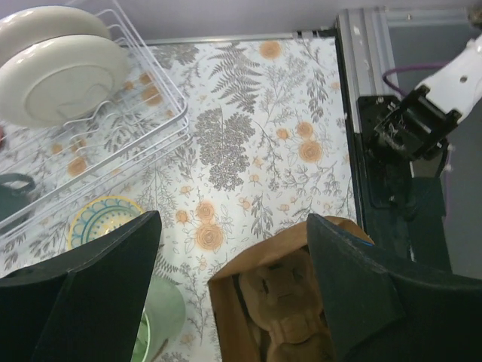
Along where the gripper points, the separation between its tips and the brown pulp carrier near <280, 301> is 54 millimetres.
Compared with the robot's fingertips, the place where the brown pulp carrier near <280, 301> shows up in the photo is lower.
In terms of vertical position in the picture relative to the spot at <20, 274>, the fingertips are further up.
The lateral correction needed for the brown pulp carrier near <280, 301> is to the right.
